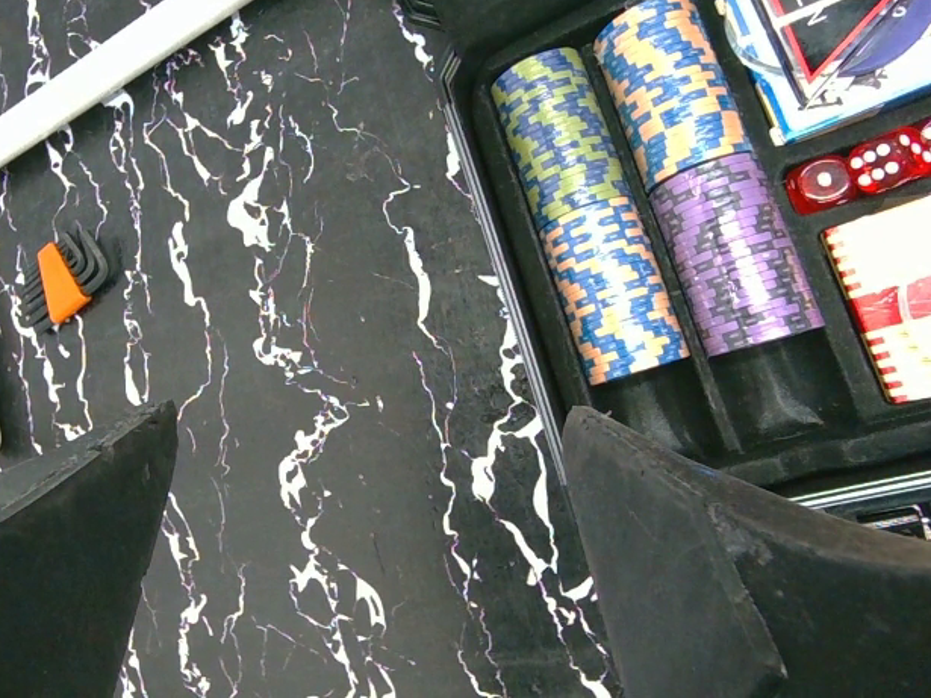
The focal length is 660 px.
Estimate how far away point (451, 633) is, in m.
0.314
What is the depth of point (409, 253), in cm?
33.2
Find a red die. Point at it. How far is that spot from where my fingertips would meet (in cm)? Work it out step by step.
Where the fingertips would meet: at (366, 418), depth ≈ 14.9 cm
Red die: at (819, 182), depth ≈ 23.9 cm
Ahead = object depth − fingertip depth = 23.9 − 14.9 = 9.0 cm
Right of the fingertips ≈ 16.6 cm
Down from the fingertips ≈ -7.6 cm
Straight-line distance = √(ahead² + right² + down²) = √(9.0² + 16.6² + (-7.6)²) = 20.4 cm
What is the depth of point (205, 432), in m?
0.380
